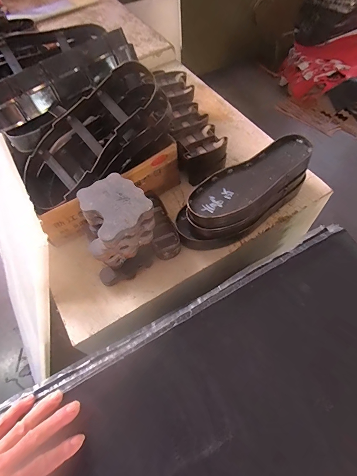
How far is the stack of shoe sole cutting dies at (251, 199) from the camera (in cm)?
51.8
